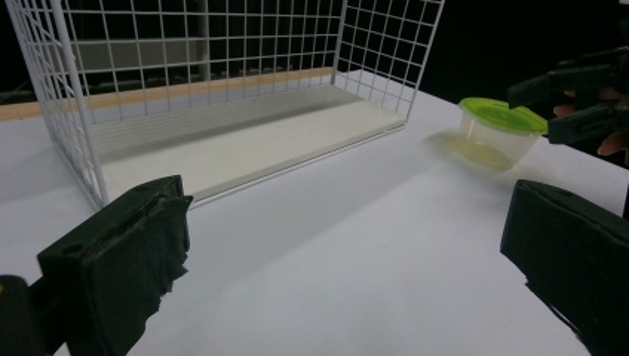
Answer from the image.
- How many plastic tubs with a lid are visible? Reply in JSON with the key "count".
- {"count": 1}
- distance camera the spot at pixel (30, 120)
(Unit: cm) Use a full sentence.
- The range from the camera to the spot at pixel (30, 120) is 34.6 cm.
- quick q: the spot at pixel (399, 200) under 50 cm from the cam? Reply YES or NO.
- YES
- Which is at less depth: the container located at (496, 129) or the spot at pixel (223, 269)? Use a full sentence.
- Weighing the container located at (496, 129) against the spot at pixel (223, 269) for camera distance, the nearer is the spot at pixel (223, 269).
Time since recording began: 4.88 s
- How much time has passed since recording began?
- 4.88 seconds have passed since recording began.
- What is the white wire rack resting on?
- A white table surface
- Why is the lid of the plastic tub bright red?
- The lid isn't red; it is bright green.
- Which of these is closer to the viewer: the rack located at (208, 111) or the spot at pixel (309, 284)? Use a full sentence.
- Of the rack located at (208, 111) and the spot at pixel (309, 284), the one in front from the camera's view is the spot at pixel (309, 284).
